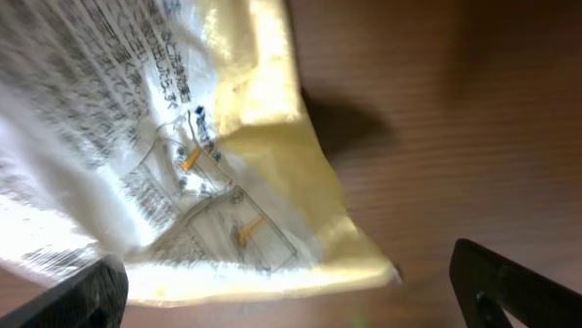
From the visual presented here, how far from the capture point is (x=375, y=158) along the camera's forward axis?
135 millimetres

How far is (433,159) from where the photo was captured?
0.14 meters

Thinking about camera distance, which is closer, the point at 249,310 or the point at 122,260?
the point at 122,260

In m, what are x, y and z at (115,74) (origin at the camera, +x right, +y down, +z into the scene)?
(-0.035, -0.018, 0.061)

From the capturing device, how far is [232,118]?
94mm

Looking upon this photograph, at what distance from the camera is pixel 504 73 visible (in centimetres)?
11.9

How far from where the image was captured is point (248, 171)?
99mm

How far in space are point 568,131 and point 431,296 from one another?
0.432 feet

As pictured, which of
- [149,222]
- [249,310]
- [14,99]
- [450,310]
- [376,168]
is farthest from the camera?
[450,310]

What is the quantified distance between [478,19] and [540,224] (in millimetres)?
138

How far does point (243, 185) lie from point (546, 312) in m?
0.08

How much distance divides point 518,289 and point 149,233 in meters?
0.09

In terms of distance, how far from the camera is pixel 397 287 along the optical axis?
0.20 m

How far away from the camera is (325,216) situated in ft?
0.32

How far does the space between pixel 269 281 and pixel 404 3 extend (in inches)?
3.66

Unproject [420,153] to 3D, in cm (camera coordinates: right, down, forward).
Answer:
(5.5, -0.5, 13.7)

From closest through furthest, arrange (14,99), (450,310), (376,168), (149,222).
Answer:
(14,99) < (149,222) < (376,168) < (450,310)

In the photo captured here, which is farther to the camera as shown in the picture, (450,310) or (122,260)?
(450,310)

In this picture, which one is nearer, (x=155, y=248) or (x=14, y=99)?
(x=14, y=99)

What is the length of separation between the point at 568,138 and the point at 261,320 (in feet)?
0.63

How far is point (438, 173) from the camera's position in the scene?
0.480ft

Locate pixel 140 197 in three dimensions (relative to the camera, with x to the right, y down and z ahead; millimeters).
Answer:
(-40, 9, 82)

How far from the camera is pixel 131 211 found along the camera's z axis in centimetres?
8.3
